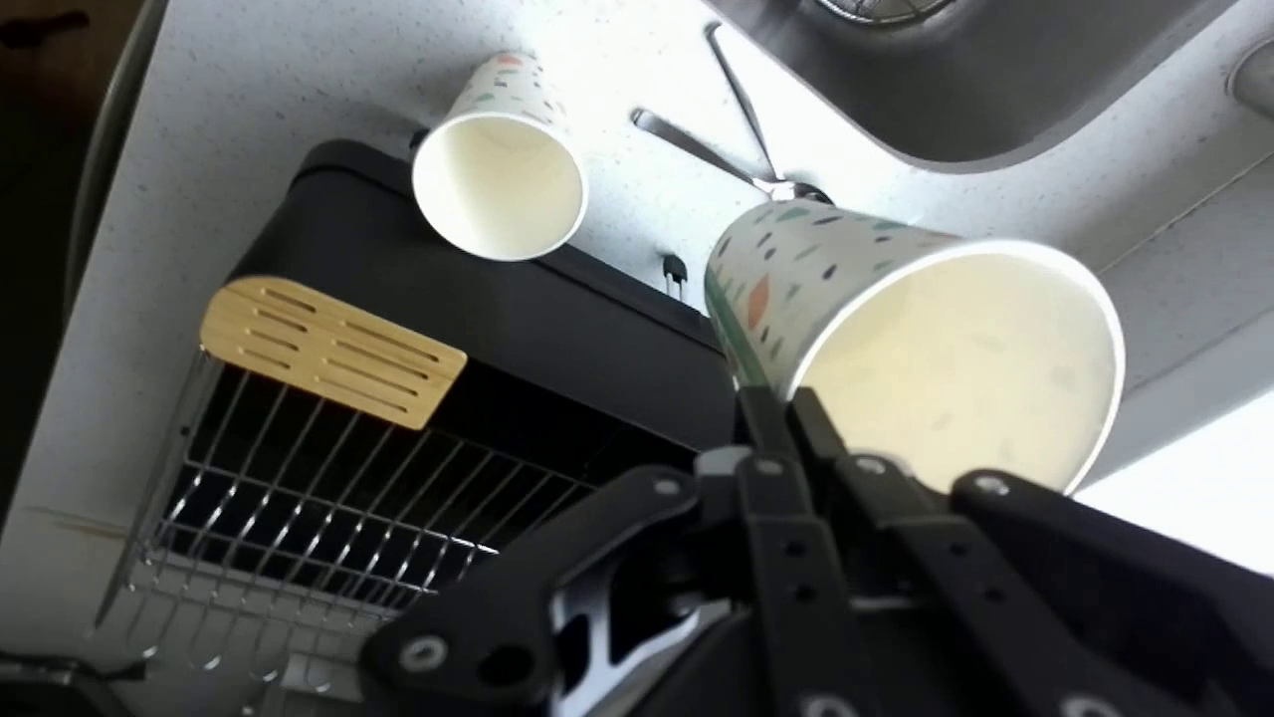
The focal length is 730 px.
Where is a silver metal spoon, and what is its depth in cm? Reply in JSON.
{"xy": [710, 155], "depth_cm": 48.5}
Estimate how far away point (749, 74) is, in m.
0.452
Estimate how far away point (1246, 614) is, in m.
0.092
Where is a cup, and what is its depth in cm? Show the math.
Location: (498, 167)
Edges: (419, 205), (566, 131)
Span in pixels = sqrt((566 - 419)^2 + (205 - 131)^2) = 165 px
True span: about 8.8 cm
Distance from the camera = focal length * true span / span in pixels = 730 * 8.8 / 165 = 38.9 cm
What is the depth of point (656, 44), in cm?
43.7
